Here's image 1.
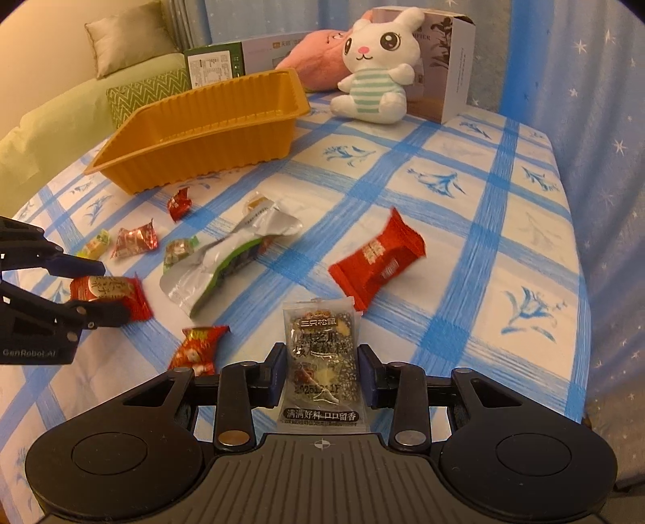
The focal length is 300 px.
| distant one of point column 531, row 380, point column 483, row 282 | Point column 483, row 282. |
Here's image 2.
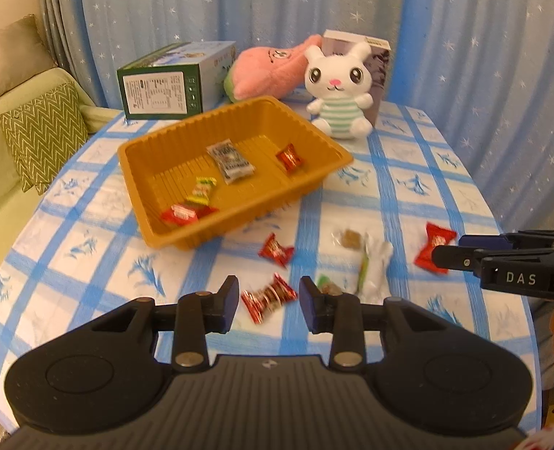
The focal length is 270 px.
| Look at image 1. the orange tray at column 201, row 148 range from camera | 28.3 cm. |
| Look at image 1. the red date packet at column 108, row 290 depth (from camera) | 18.6 cm. |
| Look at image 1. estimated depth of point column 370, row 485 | 4.4 cm. |
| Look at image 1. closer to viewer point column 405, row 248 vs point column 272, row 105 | Point column 405, row 248. |
